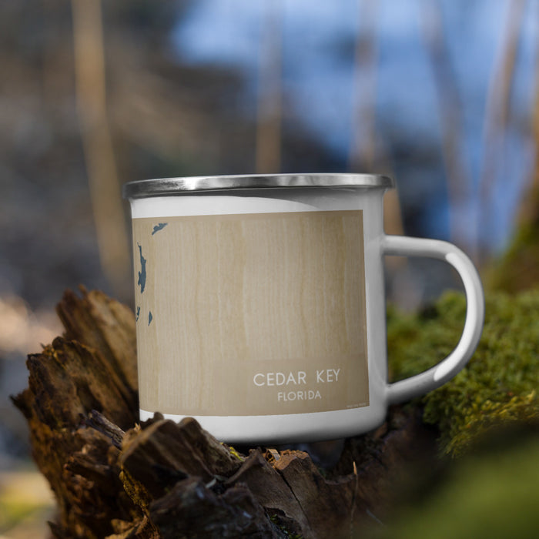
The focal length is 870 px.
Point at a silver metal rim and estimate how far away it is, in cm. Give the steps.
Pixel: (250, 182)
Opposite edges: (123, 187), (391, 178)
Span in pixels = sqrt((391 - 123)**2 + (187 - 178)**2) = 268 px
Real span ~ 8.2 cm
Distance = focal length * real span / span in pixels = 870 * 8.2 / 268 = 26.6 cm
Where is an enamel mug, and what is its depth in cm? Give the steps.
Pixel: (275, 303)
Opposite edges: (136, 269), (472, 353)
Span in pixels = sqrt((472 - 136)**2 + (353 - 269)**2) = 346 px
Real span ~ 10.8 cm
Distance = focal length * real span / span in pixels = 870 * 10.8 / 346 = 27.2 cm
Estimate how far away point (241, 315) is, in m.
0.269
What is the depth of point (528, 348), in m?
0.340
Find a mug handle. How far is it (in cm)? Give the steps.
Pixel: (470, 322)
Opposite edges: (439, 386), (442, 242)
Span in pixels = sqrt((442 - 439)**2 + (386 - 242)**2) = 144 px
Real span ~ 4.8 cm
Distance = focal length * real span / span in pixels = 870 * 4.8 / 144 = 29.0 cm
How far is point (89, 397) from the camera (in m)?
0.296
